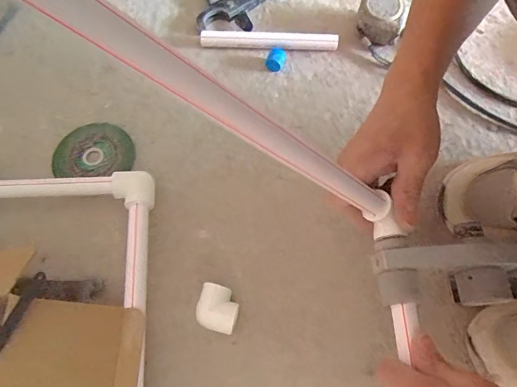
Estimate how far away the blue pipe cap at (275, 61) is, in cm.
51.8
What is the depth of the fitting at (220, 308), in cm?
39.5
